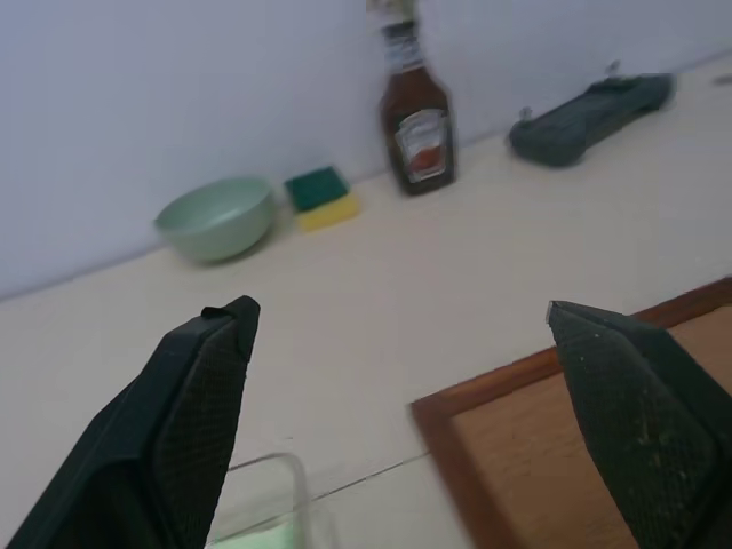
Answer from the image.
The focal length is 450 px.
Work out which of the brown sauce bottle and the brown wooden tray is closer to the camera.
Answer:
brown wooden tray
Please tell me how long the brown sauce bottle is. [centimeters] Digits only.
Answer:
17.1
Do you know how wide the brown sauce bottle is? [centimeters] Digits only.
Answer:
7.1
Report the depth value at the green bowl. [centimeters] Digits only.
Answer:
53.9
